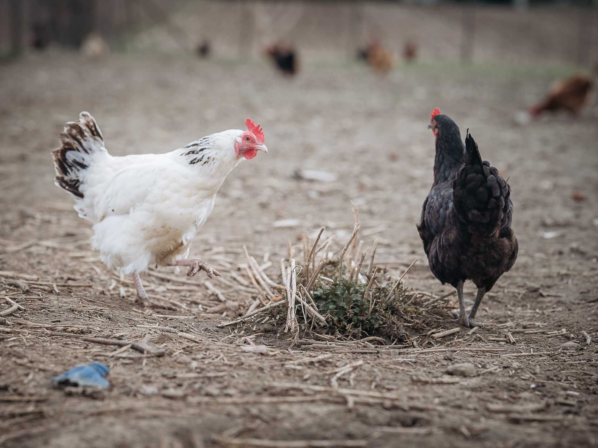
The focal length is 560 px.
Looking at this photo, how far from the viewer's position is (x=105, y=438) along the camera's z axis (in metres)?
2.02

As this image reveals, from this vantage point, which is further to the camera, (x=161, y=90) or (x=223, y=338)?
(x=161, y=90)

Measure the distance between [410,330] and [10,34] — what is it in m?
16.3

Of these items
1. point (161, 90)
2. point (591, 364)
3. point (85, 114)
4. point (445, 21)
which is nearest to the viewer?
point (591, 364)

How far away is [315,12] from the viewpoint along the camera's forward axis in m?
25.3

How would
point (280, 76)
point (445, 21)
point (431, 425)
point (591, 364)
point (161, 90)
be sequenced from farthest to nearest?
point (445, 21) > point (280, 76) > point (161, 90) > point (591, 364) > point (431, 425)

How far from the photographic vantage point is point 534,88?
14145 mm

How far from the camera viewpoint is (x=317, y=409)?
2305 millimetres

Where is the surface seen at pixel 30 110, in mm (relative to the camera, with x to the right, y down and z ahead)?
(-4581, -1938, 9470)

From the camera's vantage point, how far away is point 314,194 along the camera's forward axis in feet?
20.4

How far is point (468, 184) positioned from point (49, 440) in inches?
93.6

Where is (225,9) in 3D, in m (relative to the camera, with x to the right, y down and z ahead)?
(-3.42, -9.97, 25.92)

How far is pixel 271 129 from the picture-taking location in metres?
9.24

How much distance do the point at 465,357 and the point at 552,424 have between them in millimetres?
683

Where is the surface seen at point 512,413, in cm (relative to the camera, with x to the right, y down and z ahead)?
(89, 79, 236)

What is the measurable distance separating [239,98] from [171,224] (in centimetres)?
860

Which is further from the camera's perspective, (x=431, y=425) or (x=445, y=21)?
(x=445, y=21)

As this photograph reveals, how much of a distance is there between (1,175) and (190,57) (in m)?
12.3

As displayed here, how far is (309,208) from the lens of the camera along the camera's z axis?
576cm

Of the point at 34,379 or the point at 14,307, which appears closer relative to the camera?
the point at 34,379

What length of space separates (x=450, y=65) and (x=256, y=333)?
55.7 ft

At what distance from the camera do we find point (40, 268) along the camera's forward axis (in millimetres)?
4024

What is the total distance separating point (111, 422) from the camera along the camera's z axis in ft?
6.97
